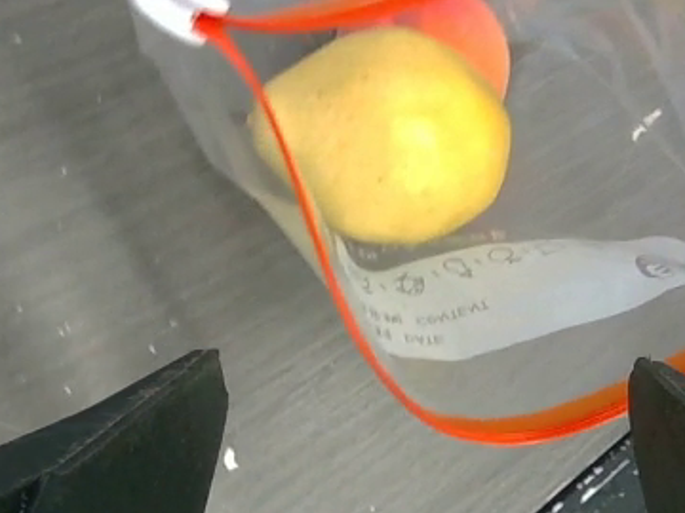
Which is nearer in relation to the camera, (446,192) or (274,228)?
(446,192)

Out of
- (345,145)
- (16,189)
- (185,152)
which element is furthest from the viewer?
(185,152)

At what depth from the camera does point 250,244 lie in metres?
0.336

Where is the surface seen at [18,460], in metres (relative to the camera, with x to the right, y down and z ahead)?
(-0.039, 0.025, 0.095)

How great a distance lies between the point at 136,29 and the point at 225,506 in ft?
0.663

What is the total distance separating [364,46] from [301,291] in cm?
12.9

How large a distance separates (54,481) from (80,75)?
0.846 ft

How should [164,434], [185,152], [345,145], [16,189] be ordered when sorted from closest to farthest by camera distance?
[164,434]
[345,145]
[16,189]
[185,152]

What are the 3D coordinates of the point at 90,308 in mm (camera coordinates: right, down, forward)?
(-98, 21, 307)

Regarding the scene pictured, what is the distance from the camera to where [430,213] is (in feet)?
0.829

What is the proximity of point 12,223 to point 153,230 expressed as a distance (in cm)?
5.1

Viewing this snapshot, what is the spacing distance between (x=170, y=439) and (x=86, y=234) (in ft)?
0.674

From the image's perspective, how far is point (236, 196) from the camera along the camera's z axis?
335mm

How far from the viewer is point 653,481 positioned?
0.126m

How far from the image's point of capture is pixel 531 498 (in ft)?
1.250

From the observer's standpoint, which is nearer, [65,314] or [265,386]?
[65,314]

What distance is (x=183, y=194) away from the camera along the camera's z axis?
0.326 m

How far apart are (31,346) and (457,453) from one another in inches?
7.80

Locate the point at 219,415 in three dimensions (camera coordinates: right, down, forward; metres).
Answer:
(-0.024, 0.031, 0.149)

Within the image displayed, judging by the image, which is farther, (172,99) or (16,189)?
(172,99)

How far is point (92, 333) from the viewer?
0.307 metres

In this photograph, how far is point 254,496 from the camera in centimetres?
32.5

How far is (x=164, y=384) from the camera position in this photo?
0.414 ft
